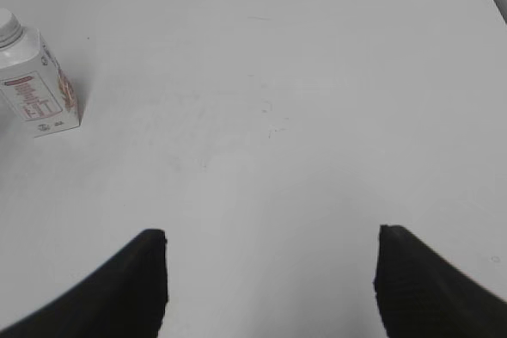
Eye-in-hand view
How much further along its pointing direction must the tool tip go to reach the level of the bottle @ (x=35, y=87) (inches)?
11.7
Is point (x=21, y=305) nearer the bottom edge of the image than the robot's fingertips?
yes
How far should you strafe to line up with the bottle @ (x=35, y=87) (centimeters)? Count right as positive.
-21.4
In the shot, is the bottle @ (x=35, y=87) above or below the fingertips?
above
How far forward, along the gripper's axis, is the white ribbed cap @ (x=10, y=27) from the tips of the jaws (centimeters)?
29.3
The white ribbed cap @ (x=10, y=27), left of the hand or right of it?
left
